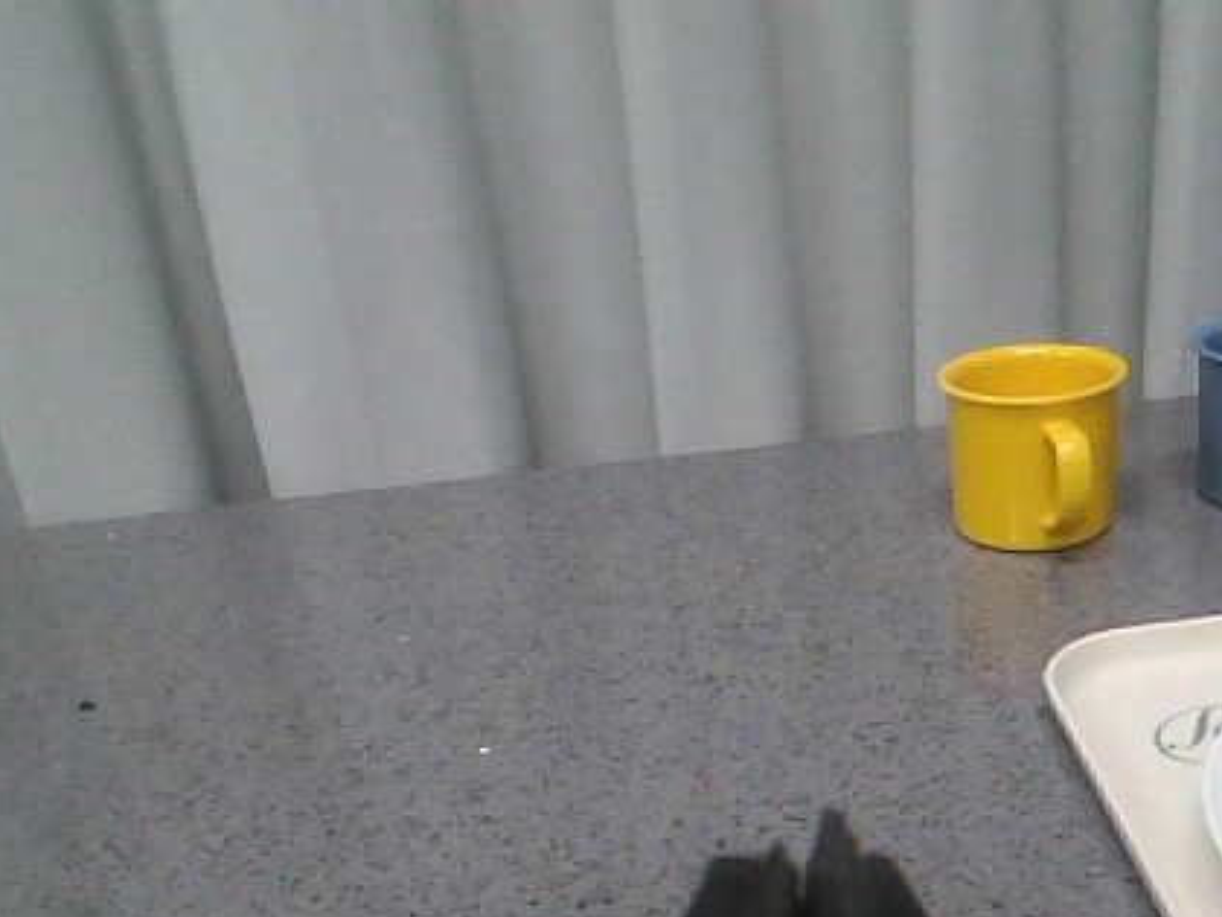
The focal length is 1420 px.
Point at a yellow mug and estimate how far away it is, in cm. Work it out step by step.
Location: (1034, 409)
Opposite edges: (952, 446), (1118, 446)
Size in pixels = 1118 − 952 = 166 px
Real size ≈ 6.6 cm
Distance from the camera = focal length × real size ÷ size in pixels = 1420 × 6.6 ÷ 166 = 56.5 cm
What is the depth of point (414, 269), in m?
0.679
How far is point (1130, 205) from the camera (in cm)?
72.0
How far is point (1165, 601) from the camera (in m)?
0.534
